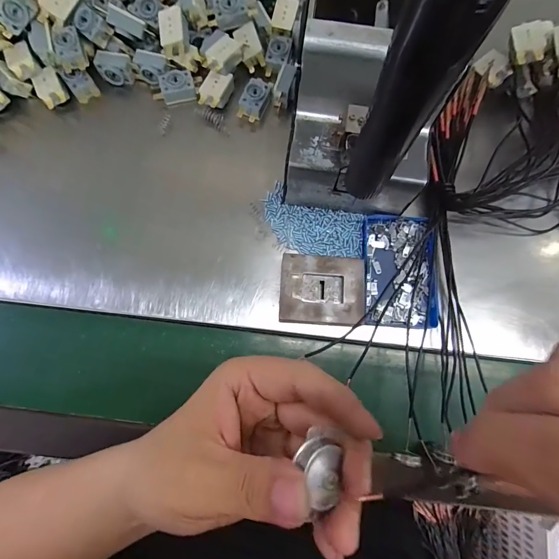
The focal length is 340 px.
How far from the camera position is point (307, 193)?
1.071 ft

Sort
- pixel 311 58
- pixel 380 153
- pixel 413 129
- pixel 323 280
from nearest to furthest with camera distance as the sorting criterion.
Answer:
pixel 413 129
pixel 380 153
pixel 311 58
pixel 323 280

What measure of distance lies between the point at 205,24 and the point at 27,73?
206mm

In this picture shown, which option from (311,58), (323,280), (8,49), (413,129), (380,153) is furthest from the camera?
(8,49)

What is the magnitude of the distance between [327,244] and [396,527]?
24.6cm

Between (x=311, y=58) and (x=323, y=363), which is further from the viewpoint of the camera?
(x=323, y=363)

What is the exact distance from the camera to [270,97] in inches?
15.65

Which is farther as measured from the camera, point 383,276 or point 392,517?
point 383,276

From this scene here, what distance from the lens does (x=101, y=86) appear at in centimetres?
40.6

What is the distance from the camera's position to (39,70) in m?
0.38

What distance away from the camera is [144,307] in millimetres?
337

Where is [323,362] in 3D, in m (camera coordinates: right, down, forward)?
(0.046, 0.086, 0.349)

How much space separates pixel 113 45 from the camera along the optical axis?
0.38 m

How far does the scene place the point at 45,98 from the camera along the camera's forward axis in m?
0.37

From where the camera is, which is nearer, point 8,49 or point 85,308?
point 85,308

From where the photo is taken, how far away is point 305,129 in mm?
298

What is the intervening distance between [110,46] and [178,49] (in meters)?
0.08

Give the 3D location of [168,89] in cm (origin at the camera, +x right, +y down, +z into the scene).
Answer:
(-12.5, -21.5, 38.1)

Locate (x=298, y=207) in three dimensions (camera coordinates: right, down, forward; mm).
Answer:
(20, -77, 361)

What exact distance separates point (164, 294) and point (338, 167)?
207 mm

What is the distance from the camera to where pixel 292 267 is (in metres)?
0.32

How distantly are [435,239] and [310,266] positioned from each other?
0.13 metres
